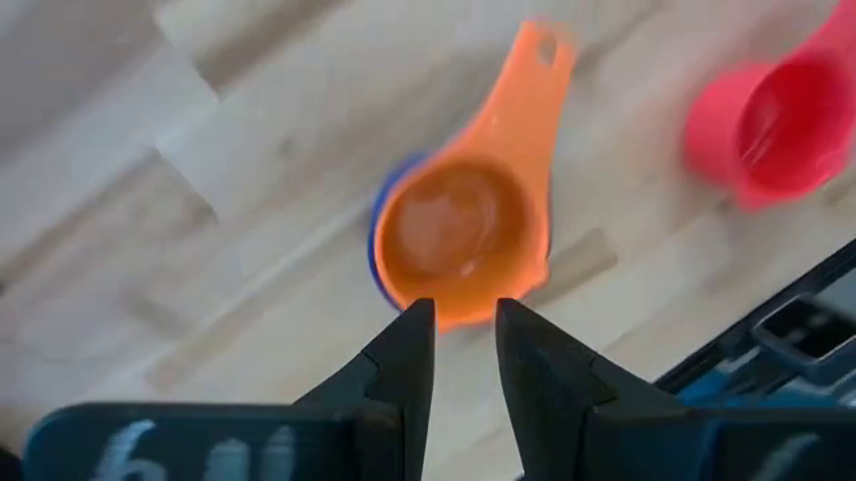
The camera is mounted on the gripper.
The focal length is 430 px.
If the gripper wants to line up with the orange handle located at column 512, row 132, which way should it move laterally?
a: right
b: left
Answer: a
is the orange measuring cup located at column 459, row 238 over 1 centimetre off the gripper axis?
a: No
b: Yes
Answer: b
robot gripper, reach the orange handle: which vertical image direction?
a: up
b: down
Answer: a
